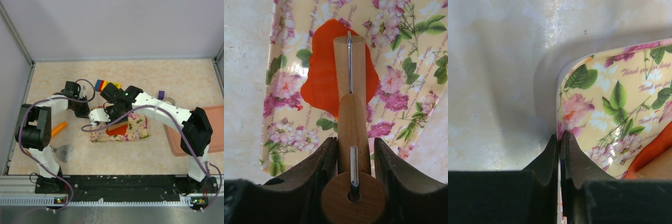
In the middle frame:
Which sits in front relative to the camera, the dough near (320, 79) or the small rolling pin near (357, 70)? the small rolling pin
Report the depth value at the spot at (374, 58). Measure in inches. 9.0 in
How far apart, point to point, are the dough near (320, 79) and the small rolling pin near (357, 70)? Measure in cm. 5.6 cm
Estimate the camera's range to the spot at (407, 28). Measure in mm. 214 mm
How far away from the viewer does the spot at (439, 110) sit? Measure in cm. 28.8 cm
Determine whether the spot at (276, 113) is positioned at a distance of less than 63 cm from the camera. yes
